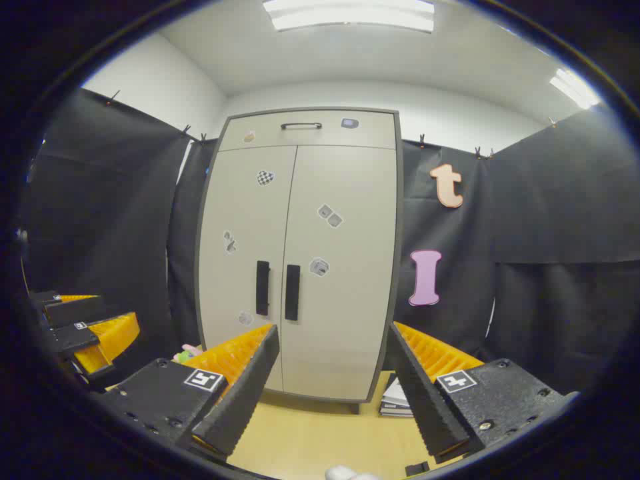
Is it pixel (405, 97) or the tall beige shoe cabinet near (300, 267) that's closer to the camera? Answer in JSON. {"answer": "tall beige shoe cabinet near (300, 267)"}
Quick check: how far is pixel (472, 120) from the tall beige shoe cabinet near (300, 267) (centimeters)? No need to be exact. Answer in JSON. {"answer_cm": 160}
Which is at a greater distance from the camera, pixel (325, 407) or pixel (407, 248)? Answer in JSON. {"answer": "pixel (407, 248)"}
Camera distance of pixel (417, 114) (centimeters)? No need to be exact. Answer in JSON. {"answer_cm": 105}
Is it pixel (247, 272) or pixel (472, 120) that's farther from the camera? Answer in JSON. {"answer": "pixel (472, 120)"}
is the camera less than 100 centimeters away from pixel (350, 297)
Answer in JSON. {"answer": true}
